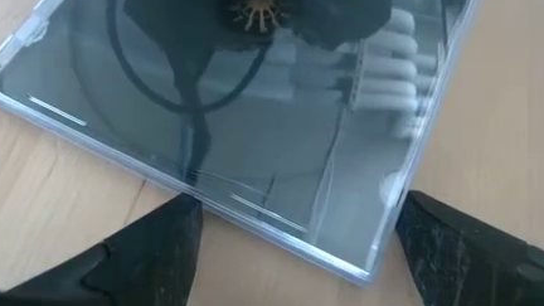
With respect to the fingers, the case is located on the left.
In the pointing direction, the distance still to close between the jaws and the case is 3 centimeters.
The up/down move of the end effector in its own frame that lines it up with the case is 4 centimeters up.
